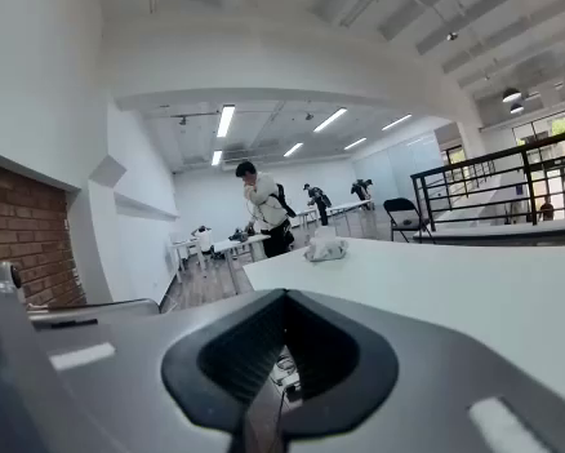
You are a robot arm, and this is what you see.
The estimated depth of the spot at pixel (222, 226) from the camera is 540.4 cm.
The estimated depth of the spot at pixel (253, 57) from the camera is 143.7 cm.
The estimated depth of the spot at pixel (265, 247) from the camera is 229.9 cm.
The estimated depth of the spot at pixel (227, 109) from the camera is 271.8 cm.
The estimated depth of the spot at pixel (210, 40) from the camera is 126.5 cm.
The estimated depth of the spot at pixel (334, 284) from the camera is 58.2 cm.
